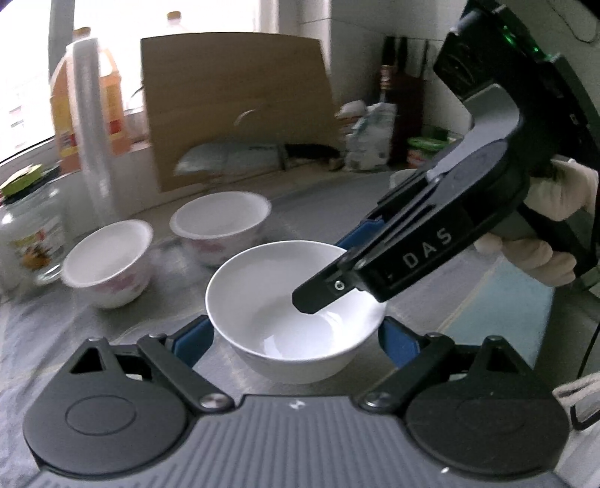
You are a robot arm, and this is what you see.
the surface at <436, 125> camera range: 62.1 cm
range to the cardboard sheet at <236, 109>: 39.2 cm
the surface at <207, 253> camera depth: 27.8 cm
the surface at <281, 345> depth from viewpoint: 16.8 cm
depth order the surface at <347, 331> vs the oil bottle at <114, 106> - farther: the oil bottle at <114, 106>
the surface at <378, 246> camera range: 10.6 cm
sensor-to-surface at <442, 116> distance: 59.7 cm
the surface at <149, 127> distance to camera: 32.4 cm
